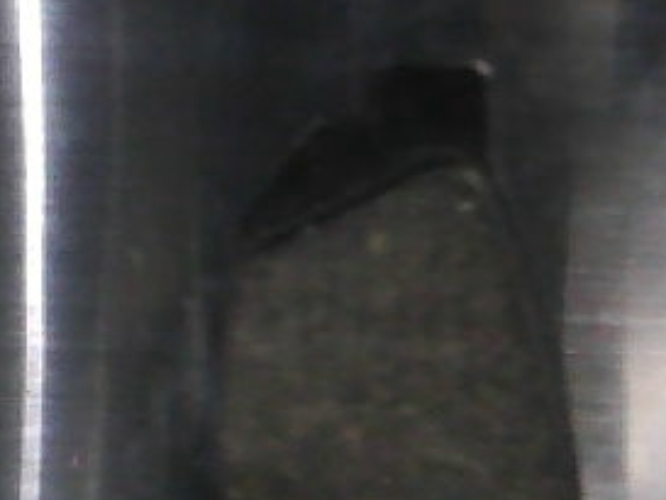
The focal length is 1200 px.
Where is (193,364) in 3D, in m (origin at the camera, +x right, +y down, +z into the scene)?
(-0.014, 0.012, 0.124)

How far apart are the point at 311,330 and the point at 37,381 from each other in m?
0.033

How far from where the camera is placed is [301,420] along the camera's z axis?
11.1cm

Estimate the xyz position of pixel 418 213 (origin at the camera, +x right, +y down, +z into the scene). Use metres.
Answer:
(0.008, -0.003, 0.107)

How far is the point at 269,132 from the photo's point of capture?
0.118 metres

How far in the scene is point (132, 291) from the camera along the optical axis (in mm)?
123

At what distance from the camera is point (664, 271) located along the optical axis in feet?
0.379

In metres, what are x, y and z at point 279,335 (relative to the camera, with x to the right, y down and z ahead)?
(-0.005, 0.008, 0.110)

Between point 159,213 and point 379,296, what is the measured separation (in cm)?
2.6

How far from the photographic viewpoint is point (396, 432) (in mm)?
110

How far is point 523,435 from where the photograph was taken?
10.9cm

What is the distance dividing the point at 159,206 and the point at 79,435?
0.026 m

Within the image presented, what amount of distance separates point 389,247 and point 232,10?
2.8 centimetres

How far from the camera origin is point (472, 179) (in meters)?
0.106

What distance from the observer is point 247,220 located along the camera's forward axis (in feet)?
0.373

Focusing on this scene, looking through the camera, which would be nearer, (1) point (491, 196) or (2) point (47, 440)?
(1) point (491, 196)

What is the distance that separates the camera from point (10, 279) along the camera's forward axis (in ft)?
0.408

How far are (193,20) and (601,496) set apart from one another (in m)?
0.062

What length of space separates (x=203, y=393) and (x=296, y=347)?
0.019 meters
